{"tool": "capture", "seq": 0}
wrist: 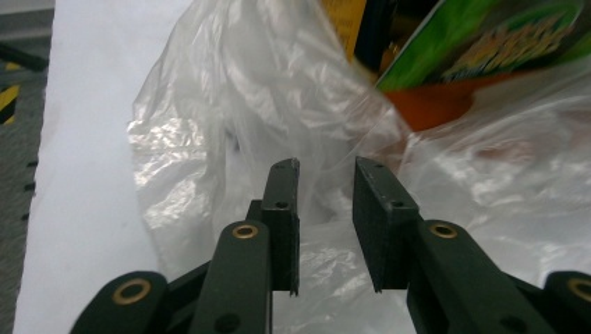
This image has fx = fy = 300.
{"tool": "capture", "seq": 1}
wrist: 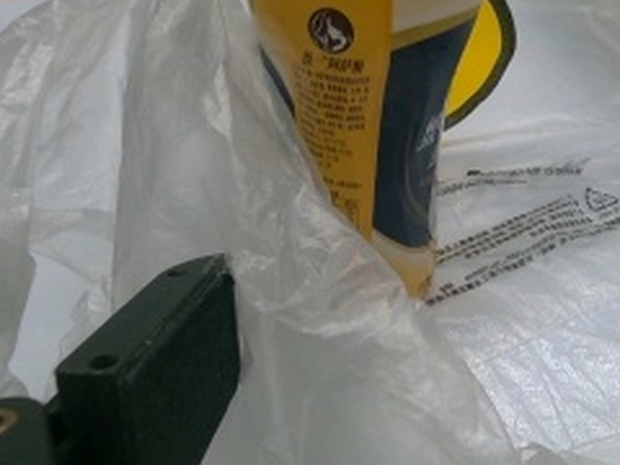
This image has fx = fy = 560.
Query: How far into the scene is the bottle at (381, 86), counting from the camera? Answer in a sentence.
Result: The distance from the camera to the bottle at (381, 86) comes out to 135 millimeters.
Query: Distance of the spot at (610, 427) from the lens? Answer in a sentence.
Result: From the viewpoint of this photo, the spot at (610, 427) is 169 millimeters away.
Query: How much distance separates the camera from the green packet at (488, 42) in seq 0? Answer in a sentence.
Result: Measured from the camera, the green packet at (488, 42) in seq 0 is 124 millimeters away.
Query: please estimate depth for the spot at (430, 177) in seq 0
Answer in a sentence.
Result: The distance from the camera to the spot at (430, 177) in seq 0 is 130 millimeters.
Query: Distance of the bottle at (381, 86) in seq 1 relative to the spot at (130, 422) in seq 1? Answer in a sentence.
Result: The vector from the spot at (130, 422) in seq 1 to the bottle at (381, 86) in seq 1 has a length of 96 millimeters.
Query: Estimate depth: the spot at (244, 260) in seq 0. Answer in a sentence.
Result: In camera coordinates, the spot at (244, 260) in seq 0 has a depth of 62 millimeters.
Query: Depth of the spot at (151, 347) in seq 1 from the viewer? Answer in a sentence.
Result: The distance from the camera to the spot at (151, 347) in seq 1 comes out to 73 millimeters.
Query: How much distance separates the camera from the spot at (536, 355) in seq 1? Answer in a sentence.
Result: The scene depth at the spot at (536, 355) in seq 1 is 190 millimeters.
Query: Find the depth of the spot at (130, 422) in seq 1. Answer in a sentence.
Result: From the look of it, the spot at (130, 422) in seq 1 is 68 millimeters from the camera.
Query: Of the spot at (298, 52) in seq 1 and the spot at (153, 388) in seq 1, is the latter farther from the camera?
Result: No
